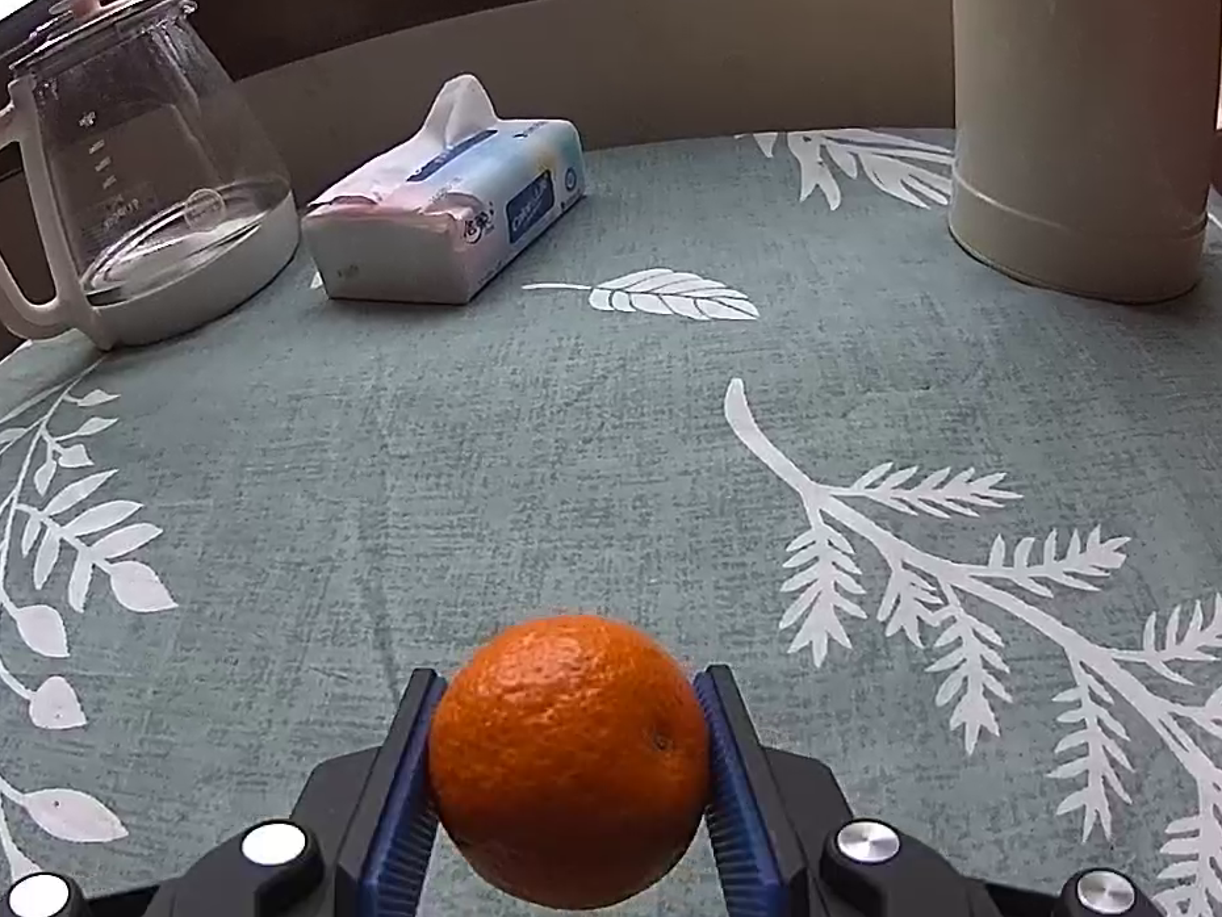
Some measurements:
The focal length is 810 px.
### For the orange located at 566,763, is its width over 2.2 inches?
No

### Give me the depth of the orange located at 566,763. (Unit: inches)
Roughly 3.6 inches from the viewpoint.

